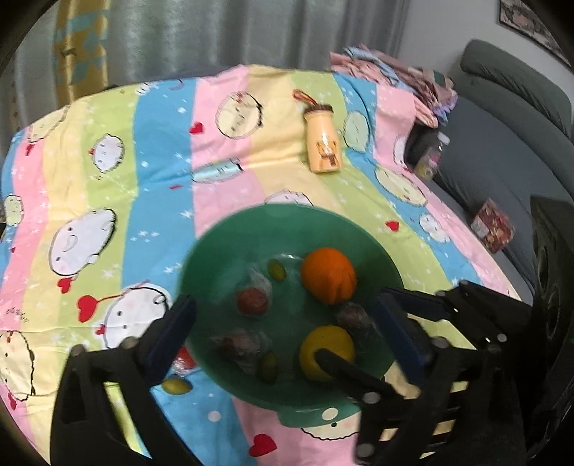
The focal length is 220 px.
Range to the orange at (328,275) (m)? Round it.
0.22
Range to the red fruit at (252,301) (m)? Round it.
0.22
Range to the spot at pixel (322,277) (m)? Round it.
0.22
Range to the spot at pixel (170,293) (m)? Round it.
0.23
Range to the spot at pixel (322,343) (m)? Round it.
0.18
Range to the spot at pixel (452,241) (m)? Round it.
0.38
